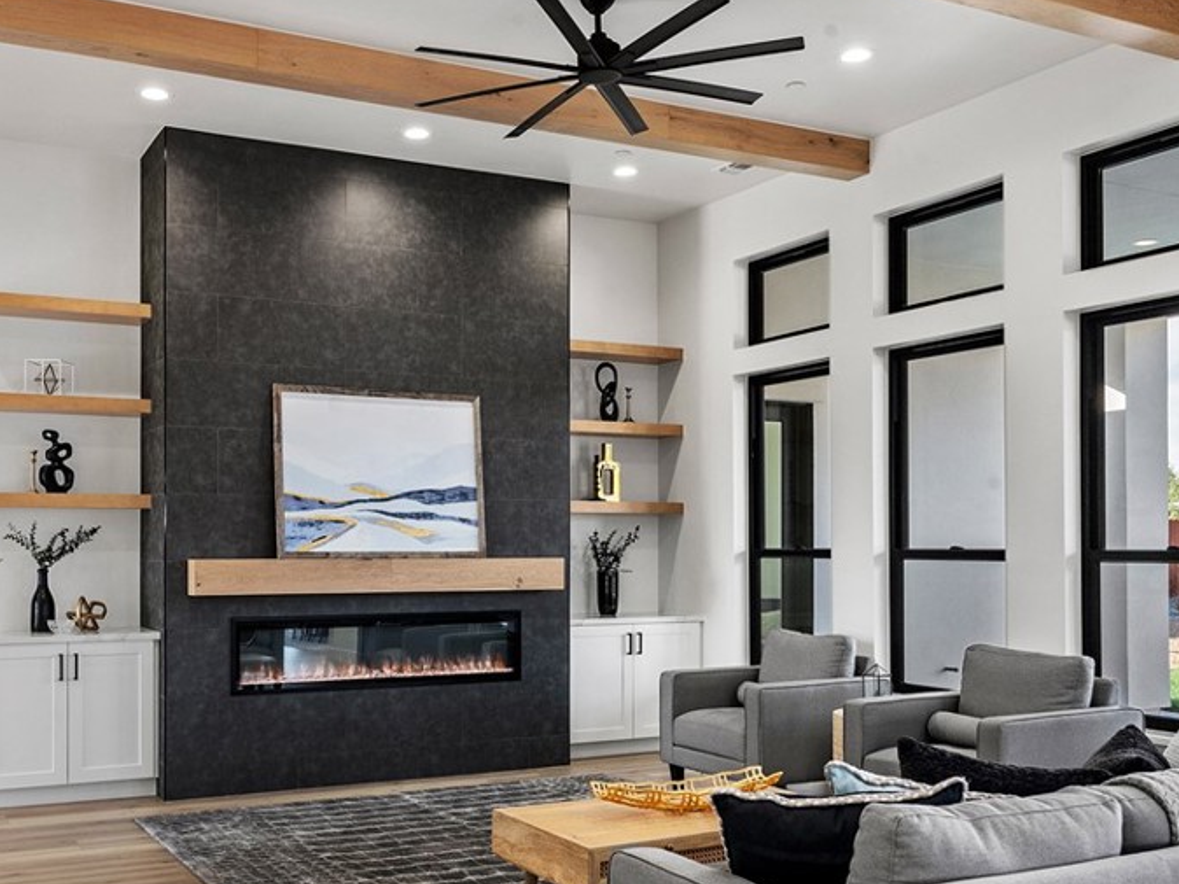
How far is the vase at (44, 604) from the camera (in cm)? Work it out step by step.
Edge pixels: (43, 567), (42, 634)
Actual span ≈ 31.3 cm
Apparent span = √((43 − 42)² + (634 − 567)²) = 67 px
Focal length ≈ 1200 px
Distance from the camera = focal length × actual span / apparent span = 1200 × 31.3 / 67 = 560.6 cm
